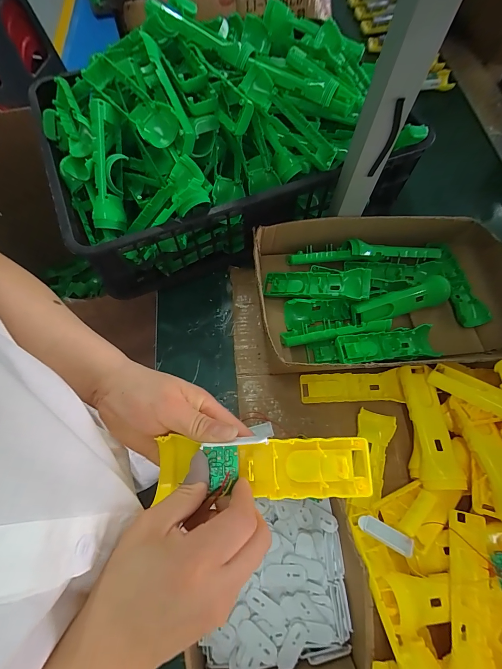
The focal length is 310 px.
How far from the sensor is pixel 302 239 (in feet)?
1.718

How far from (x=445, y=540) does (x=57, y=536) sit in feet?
1.397

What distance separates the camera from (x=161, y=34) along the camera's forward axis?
0.452 m

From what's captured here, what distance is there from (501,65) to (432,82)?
14.27 inches

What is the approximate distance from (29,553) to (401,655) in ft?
1.219

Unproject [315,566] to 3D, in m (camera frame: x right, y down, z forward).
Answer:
(0.078, 0.280, 0.373)

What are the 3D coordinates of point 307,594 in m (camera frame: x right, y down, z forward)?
(0.066, 0.304, 0.361)

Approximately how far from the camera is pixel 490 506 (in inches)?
14.22

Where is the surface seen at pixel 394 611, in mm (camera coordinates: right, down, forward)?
(153, 295, 328)

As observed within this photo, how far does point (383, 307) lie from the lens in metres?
0.487

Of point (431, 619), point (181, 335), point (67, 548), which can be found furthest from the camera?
point (181, 335)

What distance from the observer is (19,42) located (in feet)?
4.875

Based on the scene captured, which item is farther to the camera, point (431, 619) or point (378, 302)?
point (378, 302)

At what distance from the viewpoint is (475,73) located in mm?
926

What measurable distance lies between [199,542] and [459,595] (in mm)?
334

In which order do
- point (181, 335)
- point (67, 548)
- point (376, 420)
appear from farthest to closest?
point (181, 335) → point (376, 420) → point (67, 548)

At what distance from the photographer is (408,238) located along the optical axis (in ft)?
1.838

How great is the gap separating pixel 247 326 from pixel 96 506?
364mm

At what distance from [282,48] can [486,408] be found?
62.6 centimetres

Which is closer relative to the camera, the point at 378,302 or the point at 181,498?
the point at 181,498

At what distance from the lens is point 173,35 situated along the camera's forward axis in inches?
17.80

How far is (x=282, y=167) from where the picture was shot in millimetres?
479

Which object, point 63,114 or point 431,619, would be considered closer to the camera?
point 431,619
